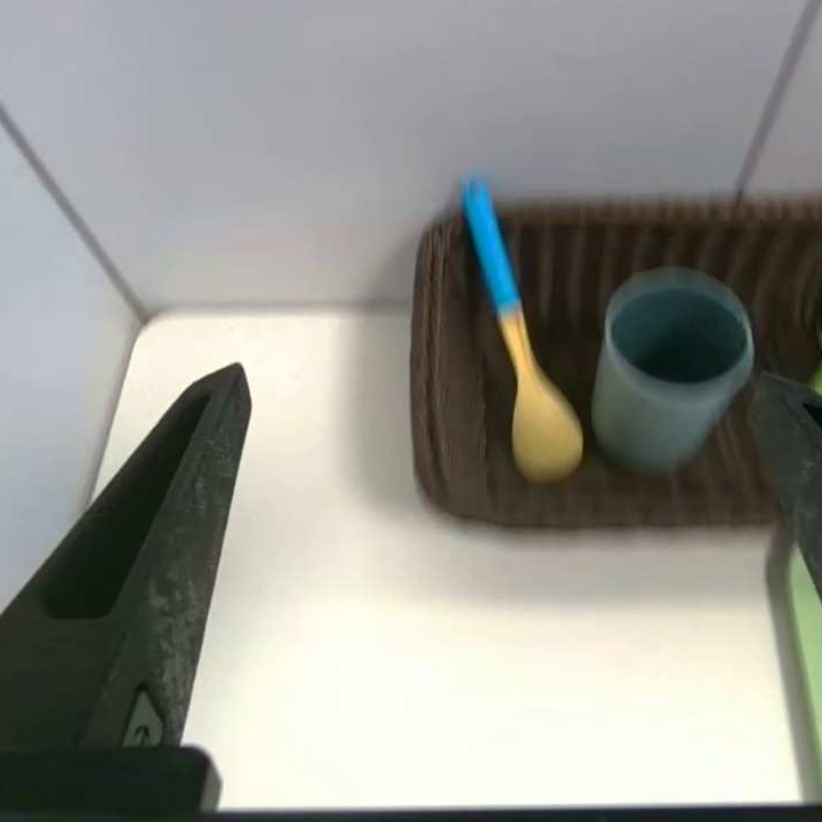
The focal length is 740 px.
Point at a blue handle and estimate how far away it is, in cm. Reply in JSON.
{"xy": [488, 241], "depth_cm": 42.4}
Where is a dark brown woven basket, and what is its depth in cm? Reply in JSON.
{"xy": [792, 249], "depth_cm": 44.3}
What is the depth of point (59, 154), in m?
0.42
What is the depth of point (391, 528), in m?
0.46
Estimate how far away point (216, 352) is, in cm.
53.9
